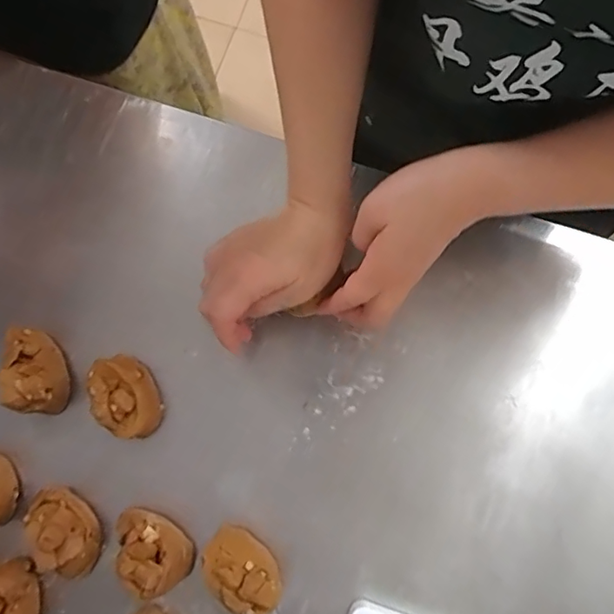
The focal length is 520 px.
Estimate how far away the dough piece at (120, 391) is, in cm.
42.0
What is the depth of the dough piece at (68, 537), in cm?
39.8
